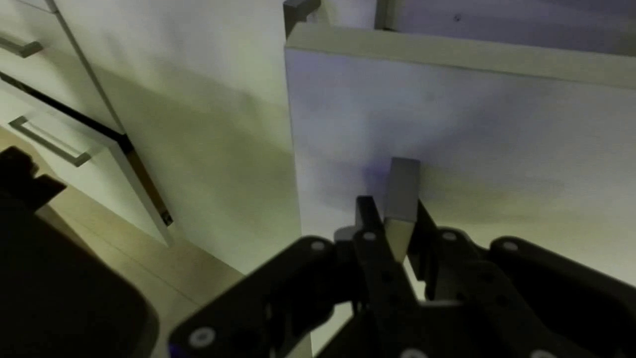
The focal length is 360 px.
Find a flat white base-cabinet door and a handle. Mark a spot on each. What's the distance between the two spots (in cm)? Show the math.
Flat white base-cabinet door: at (462, 124), depth ≈ 14.3 cm
Handle: at (403, 186), depth ≈ 14.9 cm
Gap in the image plane ≈ 3.3 cm
Depth gap = 14.9 - 14.3 = 0.6 cm
Total distance = sqrt(gap in the image plane^2 + depth gap^2) = sqrt(3.3^2 + 0.6^2) = 3.4 cm
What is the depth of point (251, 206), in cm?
59.0
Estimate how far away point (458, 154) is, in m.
0.152
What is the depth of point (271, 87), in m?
0.365
